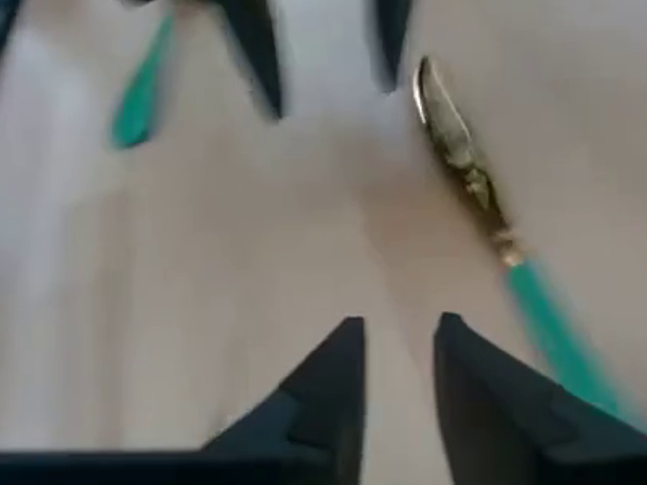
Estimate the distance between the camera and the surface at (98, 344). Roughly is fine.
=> Depth: 185 millimetres.
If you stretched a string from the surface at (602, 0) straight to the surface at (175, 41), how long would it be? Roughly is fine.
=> 225 millimetres
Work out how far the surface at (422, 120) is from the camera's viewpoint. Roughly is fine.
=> Close to 220 millimetres.
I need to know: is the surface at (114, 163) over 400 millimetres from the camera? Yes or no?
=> no
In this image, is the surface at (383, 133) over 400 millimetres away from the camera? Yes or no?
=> no
